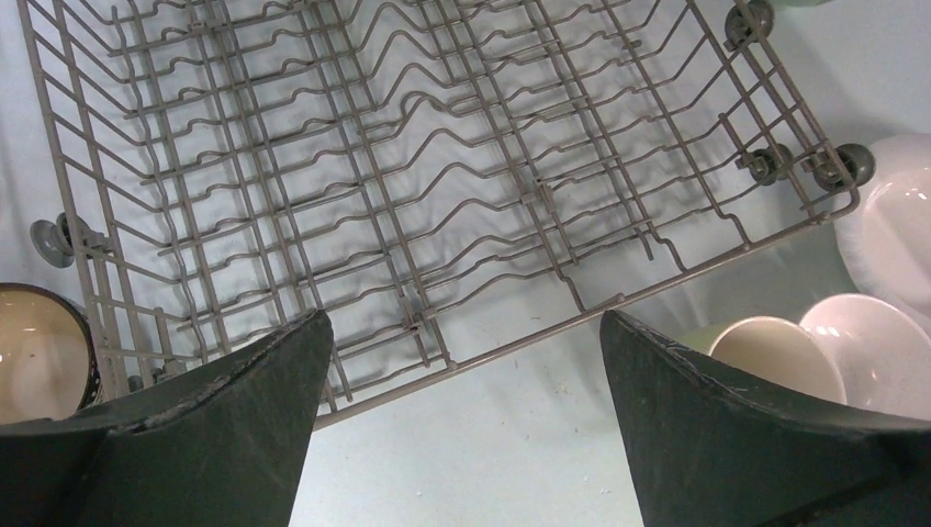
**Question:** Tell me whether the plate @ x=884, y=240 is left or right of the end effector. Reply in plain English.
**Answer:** The answer is right.

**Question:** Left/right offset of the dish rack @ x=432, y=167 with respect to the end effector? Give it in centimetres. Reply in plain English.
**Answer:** Probably 2.6 centimeters to the left.

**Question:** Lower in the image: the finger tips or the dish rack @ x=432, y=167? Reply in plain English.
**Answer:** The finger tips are lower in the image.

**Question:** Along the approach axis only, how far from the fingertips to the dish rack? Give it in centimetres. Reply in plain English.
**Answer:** 21.7 centimeters along the approach axis.

